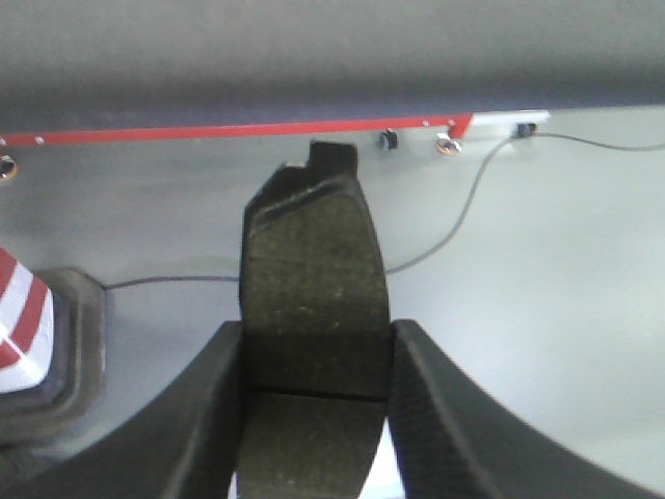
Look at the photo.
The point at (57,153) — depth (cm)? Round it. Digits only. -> 145
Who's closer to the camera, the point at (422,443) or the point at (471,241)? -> point at (422,443)
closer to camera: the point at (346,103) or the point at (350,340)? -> point at (350,340)
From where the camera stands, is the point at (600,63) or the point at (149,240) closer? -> point at (600,63)
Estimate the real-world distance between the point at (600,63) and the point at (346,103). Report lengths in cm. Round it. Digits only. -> 32
